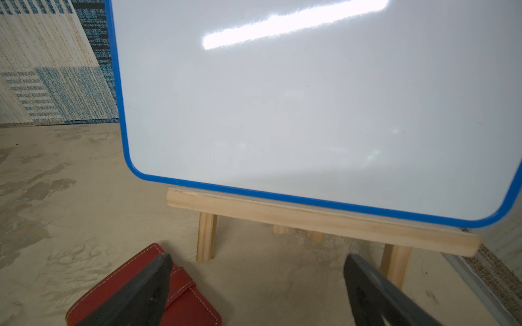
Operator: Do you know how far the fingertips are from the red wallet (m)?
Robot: 0.105 metres, roughly.
